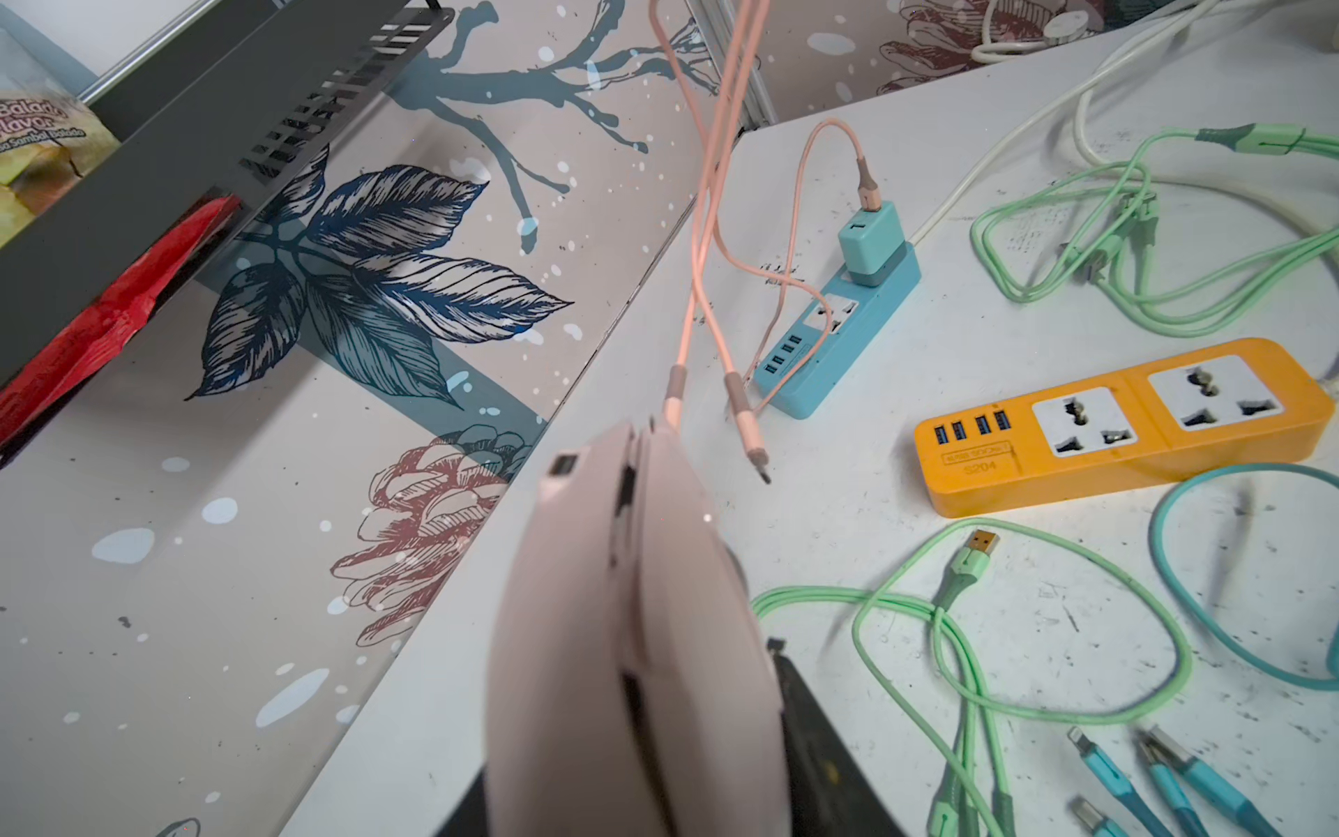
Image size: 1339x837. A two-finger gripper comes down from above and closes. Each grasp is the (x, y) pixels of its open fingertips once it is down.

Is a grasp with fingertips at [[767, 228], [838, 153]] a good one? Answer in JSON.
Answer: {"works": false, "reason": "misses"}

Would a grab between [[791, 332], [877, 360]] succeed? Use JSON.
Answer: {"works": true}

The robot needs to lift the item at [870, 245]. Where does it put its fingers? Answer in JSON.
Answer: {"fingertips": [[819, 243], [901, 158]]}

